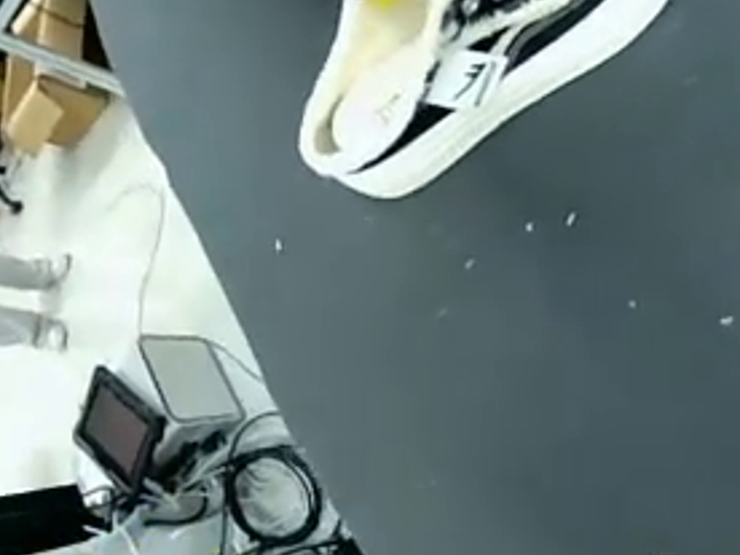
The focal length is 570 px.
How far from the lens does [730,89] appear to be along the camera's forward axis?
0.248 m

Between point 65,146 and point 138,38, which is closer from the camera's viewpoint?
point 138,38

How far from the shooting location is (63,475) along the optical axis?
1.788 meters

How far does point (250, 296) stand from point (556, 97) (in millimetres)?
235

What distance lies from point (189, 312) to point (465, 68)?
52.01 inches

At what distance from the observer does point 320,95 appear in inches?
12.33

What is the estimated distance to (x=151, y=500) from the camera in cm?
106.3

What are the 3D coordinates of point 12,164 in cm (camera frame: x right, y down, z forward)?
(-176.3, -60.6, 232.3)

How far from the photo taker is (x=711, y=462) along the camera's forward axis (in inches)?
9.00

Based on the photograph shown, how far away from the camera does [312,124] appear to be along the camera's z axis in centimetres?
31.6

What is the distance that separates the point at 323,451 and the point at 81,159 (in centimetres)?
202.6

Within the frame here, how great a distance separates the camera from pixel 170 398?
1073mm

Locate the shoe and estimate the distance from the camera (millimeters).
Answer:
(481, 25), 248 millimeters

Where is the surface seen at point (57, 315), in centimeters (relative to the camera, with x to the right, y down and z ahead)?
(-117.8, 9.9, 187.9)

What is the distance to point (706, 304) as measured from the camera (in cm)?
24.2

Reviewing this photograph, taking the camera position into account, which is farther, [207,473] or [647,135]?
[207,473]

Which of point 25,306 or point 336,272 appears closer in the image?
point 336,272

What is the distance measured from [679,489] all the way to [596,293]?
0.110 m
